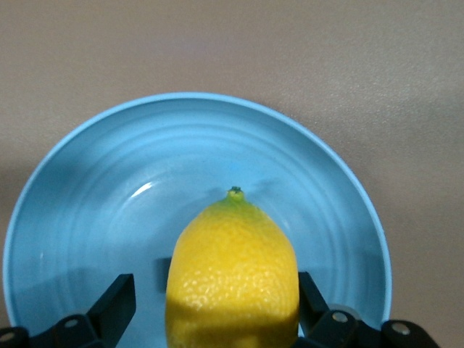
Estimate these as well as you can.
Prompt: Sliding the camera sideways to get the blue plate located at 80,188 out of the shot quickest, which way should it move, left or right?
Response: right

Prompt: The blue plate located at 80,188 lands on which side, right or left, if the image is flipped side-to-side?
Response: right

